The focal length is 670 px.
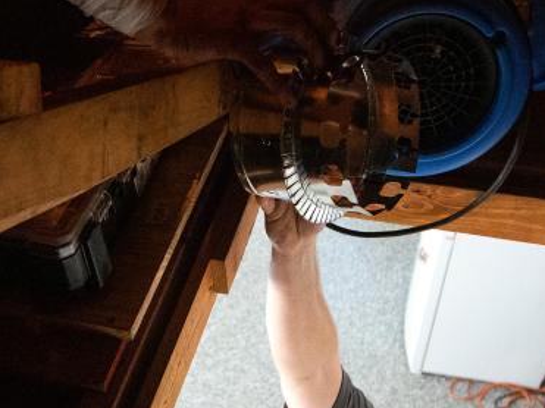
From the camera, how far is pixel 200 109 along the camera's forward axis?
87cm

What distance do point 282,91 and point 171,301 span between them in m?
0.46

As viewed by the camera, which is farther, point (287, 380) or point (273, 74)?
point (287, 380)

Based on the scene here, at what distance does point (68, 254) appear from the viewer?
0.94 m

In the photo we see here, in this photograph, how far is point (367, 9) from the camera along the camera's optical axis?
3.74 ft

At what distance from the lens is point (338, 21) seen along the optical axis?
4.00ft

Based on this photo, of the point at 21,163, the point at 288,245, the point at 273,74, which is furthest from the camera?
the point at 288,245

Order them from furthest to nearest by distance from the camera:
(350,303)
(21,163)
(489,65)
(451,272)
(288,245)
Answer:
(350,303)
(451,272)
(288,245)
(489,65)
(21,163)

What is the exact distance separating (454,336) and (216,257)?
2.07 meters

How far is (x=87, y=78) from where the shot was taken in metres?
1.21

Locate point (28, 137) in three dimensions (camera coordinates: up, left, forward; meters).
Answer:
(0.05, 0.18, 0.48)

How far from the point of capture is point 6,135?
1.47 ft

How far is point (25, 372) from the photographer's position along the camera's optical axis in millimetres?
982

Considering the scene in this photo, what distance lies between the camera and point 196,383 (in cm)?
308

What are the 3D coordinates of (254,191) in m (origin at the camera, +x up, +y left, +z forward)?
(0.02, 0.03, 1.05)

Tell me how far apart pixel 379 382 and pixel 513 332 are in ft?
1.95

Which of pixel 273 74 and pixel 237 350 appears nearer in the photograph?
pixel 273 74

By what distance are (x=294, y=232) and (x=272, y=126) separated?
553 millimetres

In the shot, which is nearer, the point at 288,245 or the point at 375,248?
the point at 288,245

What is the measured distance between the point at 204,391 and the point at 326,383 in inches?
54.8

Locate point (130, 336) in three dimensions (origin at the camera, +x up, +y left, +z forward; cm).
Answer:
(-20, 21, 98)

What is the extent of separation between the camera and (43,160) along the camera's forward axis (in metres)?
0.50

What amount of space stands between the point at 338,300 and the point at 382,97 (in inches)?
107
